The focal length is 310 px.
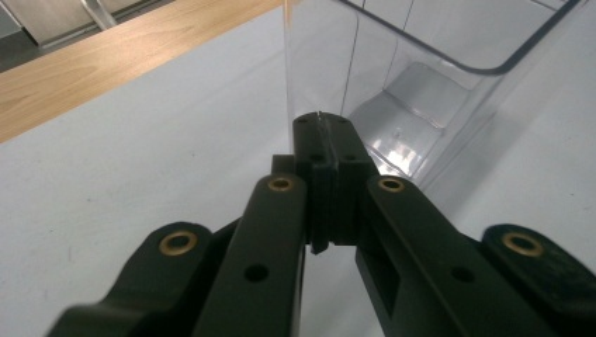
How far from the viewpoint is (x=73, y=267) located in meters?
0.136

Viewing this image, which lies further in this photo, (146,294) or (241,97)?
(241,97)

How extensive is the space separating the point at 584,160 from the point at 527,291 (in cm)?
16.2

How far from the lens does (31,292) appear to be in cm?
13.0

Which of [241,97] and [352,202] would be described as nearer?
[352,202]

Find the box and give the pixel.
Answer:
[422,77]

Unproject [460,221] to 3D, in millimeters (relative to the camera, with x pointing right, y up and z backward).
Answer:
(79, -26, -148)

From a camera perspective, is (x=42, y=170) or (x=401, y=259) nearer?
(x=401, y=259)

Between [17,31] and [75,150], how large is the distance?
4.597ft

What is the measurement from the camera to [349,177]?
88 millimetres

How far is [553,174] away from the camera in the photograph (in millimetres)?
161

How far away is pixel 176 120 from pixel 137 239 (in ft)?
0.241

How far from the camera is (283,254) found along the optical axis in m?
0.059

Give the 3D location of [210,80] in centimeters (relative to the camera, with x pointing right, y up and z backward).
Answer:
(-5.8, 5.8, -20.0)

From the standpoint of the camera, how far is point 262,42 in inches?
8.71

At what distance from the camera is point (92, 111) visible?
18.6 cm

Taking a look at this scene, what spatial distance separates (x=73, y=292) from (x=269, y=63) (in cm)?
16.7

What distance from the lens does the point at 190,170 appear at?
16.3 centimetres
